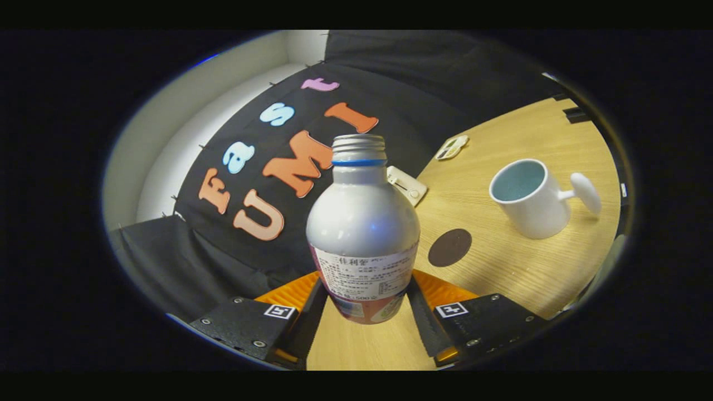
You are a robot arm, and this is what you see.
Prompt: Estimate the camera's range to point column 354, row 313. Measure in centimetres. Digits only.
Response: 10.5

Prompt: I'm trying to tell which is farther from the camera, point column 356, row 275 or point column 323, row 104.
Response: point column 323, row 104

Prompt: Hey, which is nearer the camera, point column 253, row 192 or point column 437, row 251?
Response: point column 437, row 251

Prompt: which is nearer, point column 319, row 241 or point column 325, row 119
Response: point column 319, row 241

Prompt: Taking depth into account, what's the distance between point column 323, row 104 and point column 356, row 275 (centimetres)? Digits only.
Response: 81.6

